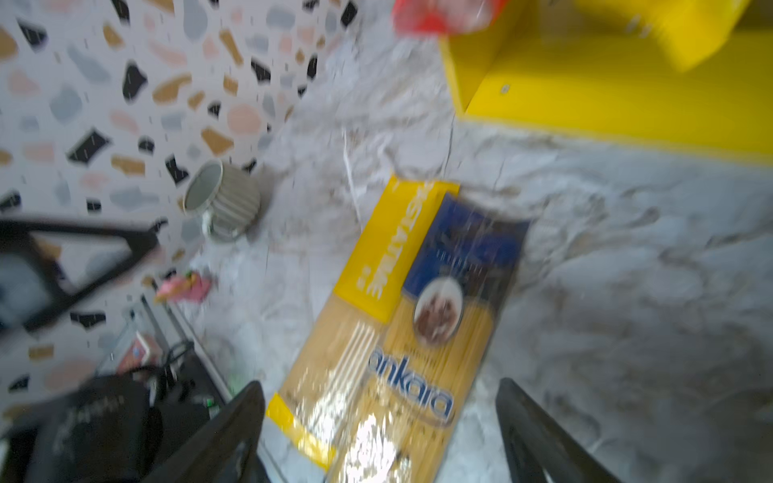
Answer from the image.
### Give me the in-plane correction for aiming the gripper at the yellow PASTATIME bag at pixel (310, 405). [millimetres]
left by 61 mm and down by 147 mm

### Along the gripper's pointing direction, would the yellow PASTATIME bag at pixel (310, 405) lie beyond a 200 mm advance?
no

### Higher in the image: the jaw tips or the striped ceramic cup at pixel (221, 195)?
the striped ceramic cup at pixel (221, 195)

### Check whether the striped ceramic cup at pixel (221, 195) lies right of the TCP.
no

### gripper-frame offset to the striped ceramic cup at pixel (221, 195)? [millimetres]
left by 212 mm, down by 29 mm and forward by 295 mm

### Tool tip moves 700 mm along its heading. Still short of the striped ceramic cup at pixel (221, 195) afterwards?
no

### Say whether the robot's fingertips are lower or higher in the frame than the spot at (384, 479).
higher

